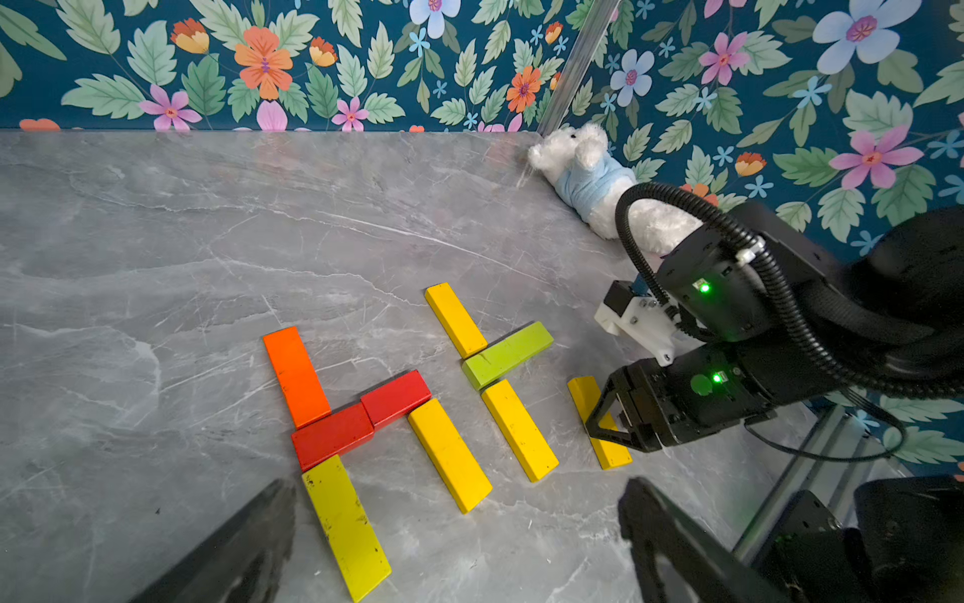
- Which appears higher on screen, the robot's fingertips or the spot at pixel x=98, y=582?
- the robot's fingertips
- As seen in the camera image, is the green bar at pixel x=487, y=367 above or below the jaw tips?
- above
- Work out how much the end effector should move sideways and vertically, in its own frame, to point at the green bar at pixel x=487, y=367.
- 2.3 centimetres to the right and 13.1 centimetres down
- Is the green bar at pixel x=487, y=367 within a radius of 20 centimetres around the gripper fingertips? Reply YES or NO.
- NO
